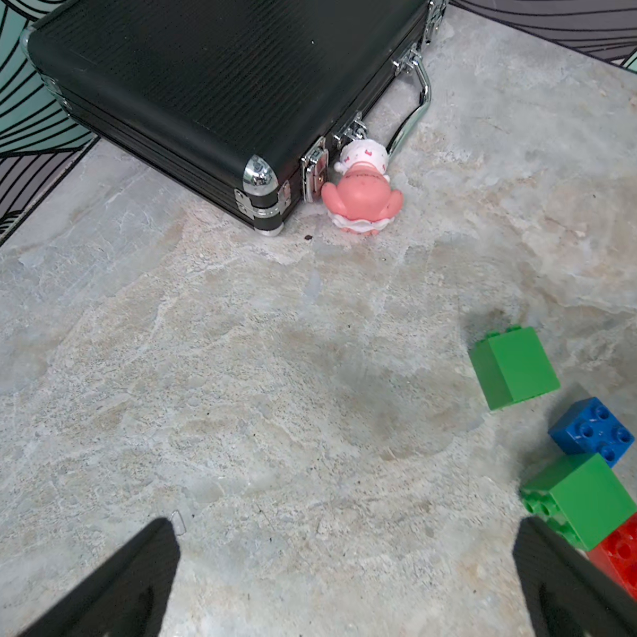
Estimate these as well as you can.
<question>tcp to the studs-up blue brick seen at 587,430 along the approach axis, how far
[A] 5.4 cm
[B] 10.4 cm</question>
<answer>B</answer>
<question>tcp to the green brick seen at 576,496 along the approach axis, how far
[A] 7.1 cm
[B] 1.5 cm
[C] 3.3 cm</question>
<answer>A</answer>
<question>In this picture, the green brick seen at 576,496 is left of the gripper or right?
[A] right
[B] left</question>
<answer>A</answer>
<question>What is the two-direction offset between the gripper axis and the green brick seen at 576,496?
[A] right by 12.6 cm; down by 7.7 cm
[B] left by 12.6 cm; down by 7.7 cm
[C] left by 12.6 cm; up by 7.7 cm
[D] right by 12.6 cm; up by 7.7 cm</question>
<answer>A</answer>
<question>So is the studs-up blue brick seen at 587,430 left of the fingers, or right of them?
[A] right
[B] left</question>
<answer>A</answer>
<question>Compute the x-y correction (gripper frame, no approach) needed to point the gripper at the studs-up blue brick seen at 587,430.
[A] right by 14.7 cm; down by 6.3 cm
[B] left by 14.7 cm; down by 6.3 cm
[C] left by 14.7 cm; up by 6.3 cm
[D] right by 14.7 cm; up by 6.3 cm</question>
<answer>A</answer>
